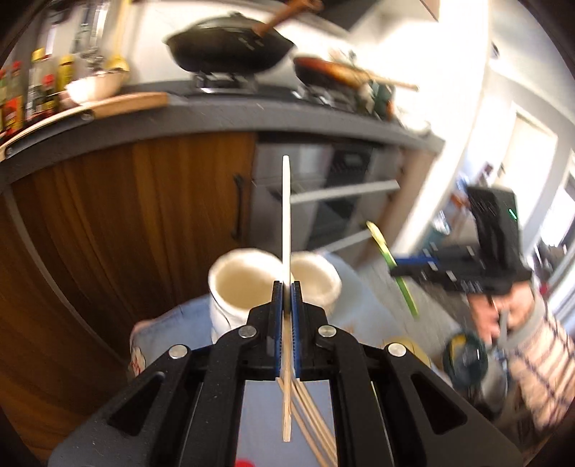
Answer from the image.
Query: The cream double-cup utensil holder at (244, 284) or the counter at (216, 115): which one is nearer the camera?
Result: the cream double-cup utensil holder
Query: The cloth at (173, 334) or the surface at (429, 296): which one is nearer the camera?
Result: the cloth at (173, 334)
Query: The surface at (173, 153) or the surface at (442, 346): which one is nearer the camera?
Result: the surface at (173, 153)
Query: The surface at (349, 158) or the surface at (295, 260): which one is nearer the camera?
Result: the surface at (295, 260)
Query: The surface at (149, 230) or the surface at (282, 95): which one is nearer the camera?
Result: the surface at (149, 230)
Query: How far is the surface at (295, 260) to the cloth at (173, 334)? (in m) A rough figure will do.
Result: 0.22 meters
